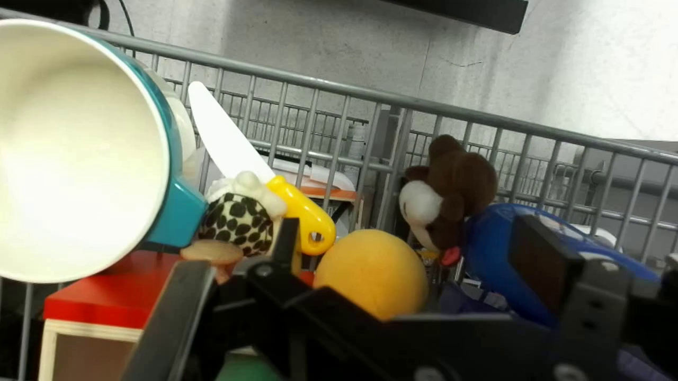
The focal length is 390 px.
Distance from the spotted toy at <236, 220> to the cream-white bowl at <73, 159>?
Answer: 3.9 in
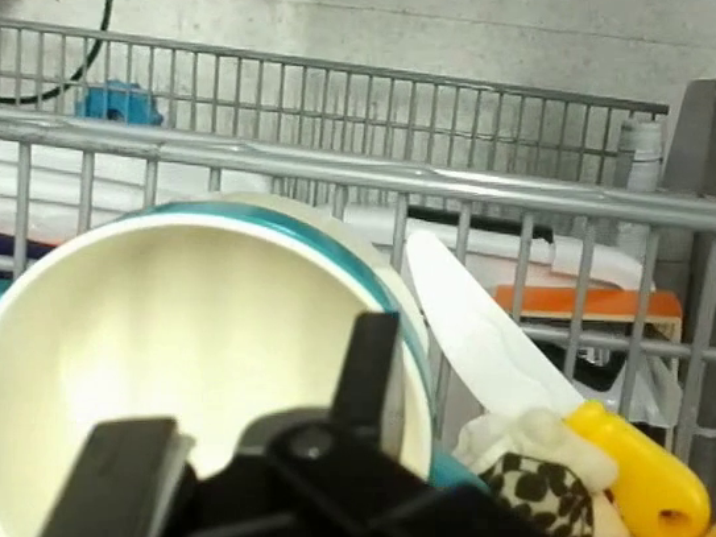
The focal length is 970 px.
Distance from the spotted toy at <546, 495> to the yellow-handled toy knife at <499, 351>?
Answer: 1.9 in
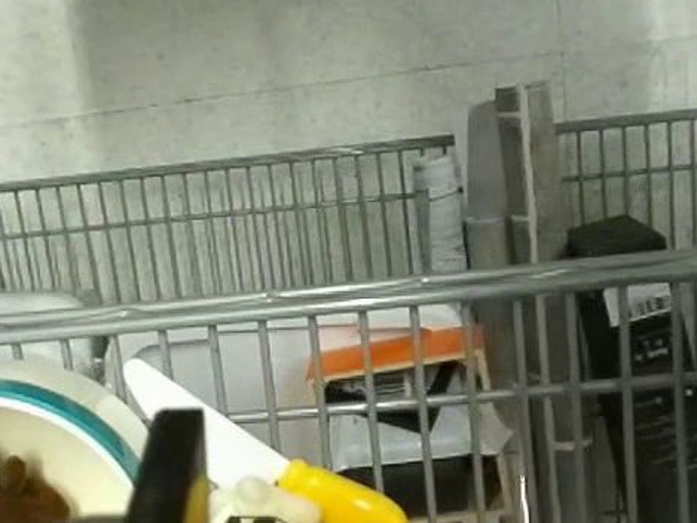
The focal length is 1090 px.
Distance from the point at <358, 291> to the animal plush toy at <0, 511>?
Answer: 6.4 in
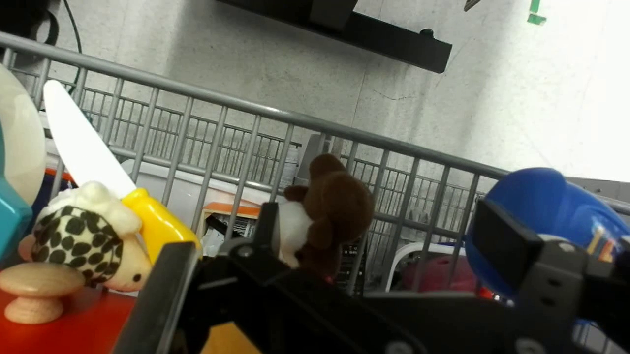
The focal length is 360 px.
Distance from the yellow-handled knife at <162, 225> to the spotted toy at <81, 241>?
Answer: 1.5 in
